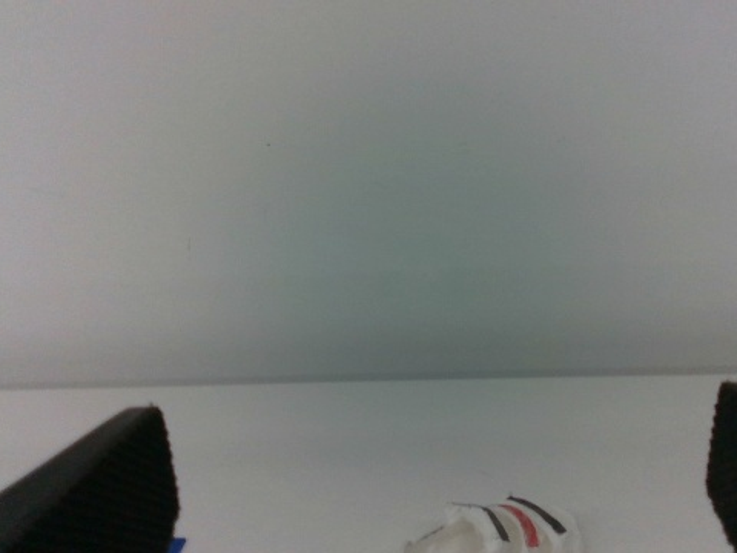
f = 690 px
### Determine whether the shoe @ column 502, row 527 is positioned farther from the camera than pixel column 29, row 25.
No.

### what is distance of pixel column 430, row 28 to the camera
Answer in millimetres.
Approximately 584 millimetres.

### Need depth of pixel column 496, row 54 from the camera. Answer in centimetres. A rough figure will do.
Approximately 59 centimetres.

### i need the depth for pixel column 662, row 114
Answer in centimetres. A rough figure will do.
Approximately 60 centimetres.

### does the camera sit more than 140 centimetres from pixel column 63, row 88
No.

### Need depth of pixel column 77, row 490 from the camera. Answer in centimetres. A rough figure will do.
Approximately 9 centimetres.

